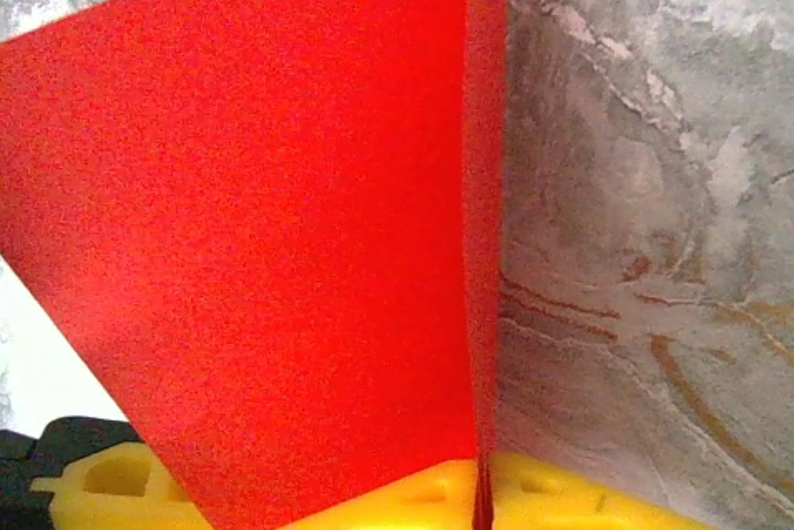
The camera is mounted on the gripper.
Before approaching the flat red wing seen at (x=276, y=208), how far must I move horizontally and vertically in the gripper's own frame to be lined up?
Left: 2.7 cm, then up: 4.0 cm.
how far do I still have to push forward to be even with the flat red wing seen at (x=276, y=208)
0.8 cm.
